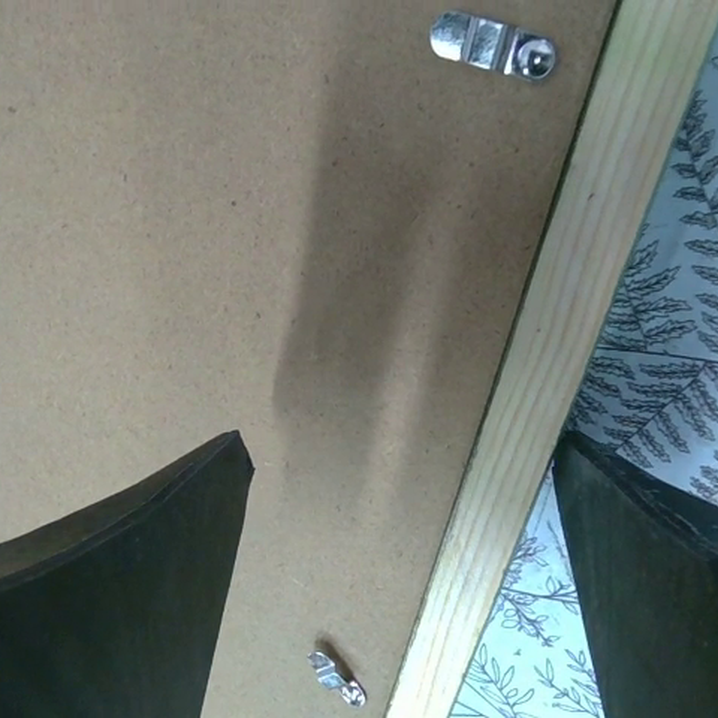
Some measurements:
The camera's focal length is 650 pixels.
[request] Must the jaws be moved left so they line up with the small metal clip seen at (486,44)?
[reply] nope
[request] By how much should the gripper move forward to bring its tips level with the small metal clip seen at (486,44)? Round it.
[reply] About 4 cm along the axis.
